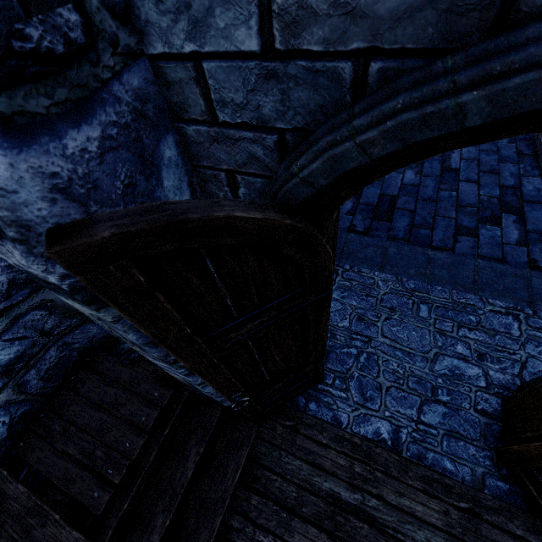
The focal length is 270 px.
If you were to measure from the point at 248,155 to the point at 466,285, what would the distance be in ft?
11.1

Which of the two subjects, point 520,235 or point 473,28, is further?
point 520,235

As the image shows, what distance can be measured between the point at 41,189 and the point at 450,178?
540 cm

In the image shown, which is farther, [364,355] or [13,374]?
[364,355]

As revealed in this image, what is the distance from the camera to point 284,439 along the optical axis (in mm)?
2590

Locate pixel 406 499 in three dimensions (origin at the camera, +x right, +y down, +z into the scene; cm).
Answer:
(111, 188, 223)

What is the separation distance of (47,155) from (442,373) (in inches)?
133

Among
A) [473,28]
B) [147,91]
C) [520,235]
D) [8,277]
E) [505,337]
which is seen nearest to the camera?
[473,28]

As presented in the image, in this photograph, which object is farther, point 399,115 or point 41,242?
point 41,242

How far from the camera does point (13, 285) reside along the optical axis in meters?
1.97

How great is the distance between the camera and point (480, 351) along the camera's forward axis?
9.27 ft

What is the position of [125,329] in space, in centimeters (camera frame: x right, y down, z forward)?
(-62, 25, 117)

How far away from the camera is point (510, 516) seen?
6.88 feet

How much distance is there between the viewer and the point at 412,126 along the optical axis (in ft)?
1.93

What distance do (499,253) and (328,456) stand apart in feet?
10.8

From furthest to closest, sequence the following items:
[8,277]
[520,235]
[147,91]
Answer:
[520,235], [8,277], [147,91]

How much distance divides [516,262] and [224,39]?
13.8ft

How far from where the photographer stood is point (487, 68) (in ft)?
1.63

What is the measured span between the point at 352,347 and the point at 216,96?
2.80 metres

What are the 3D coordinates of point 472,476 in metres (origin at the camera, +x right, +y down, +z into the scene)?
(1.69, 1.72, 2.27)

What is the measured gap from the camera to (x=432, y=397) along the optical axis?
264 cm

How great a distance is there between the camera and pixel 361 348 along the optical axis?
301cm

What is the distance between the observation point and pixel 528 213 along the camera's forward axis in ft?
12.6
